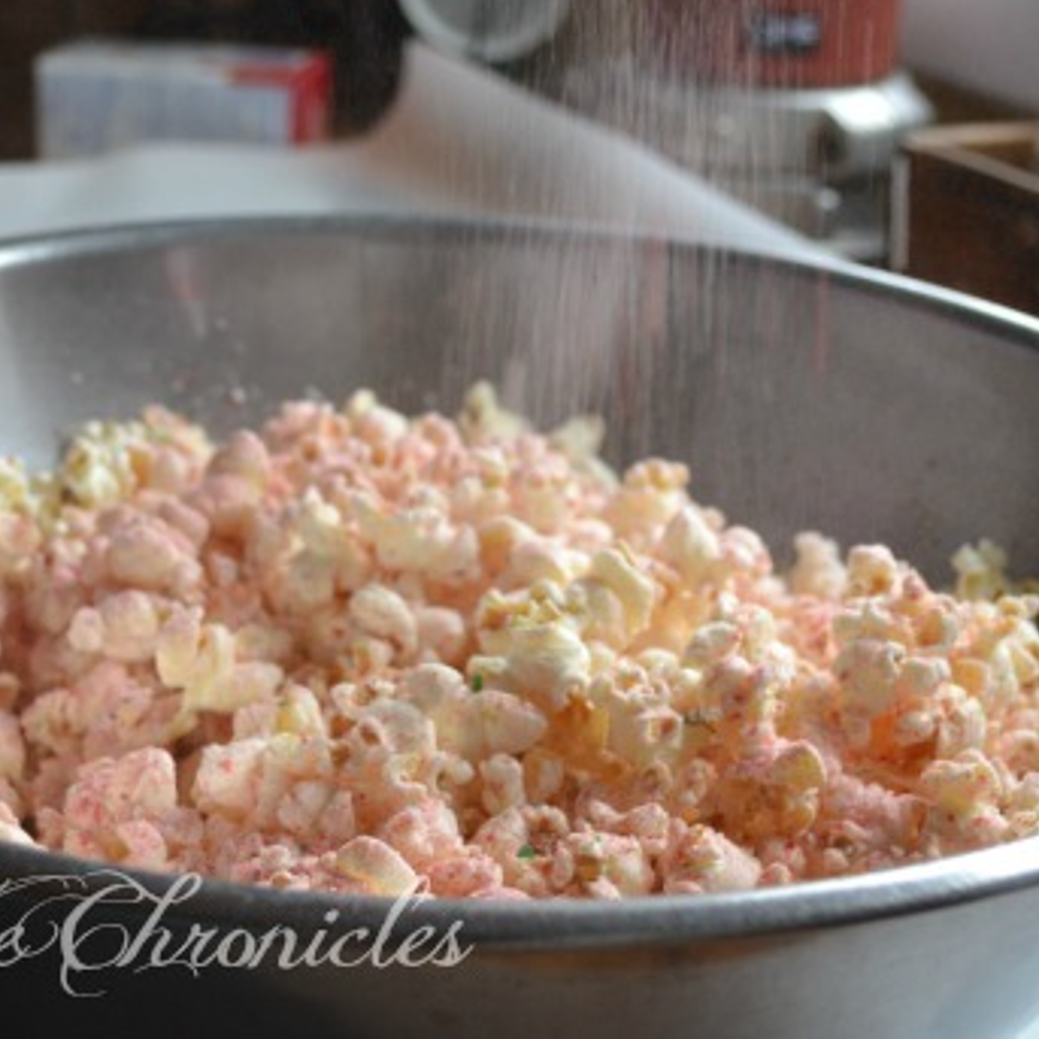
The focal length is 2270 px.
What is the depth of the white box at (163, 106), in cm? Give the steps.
Endpoints: (34, 102), (331, 85)
Physical size: about 19.6 cm
Size in the image = sqrt((331 - 34)^2 + (102 - 85)^2) = 297 px
Depth = focal length * physical size / size in the image = 2270 * 19.6 / 297 = 149.8 cm
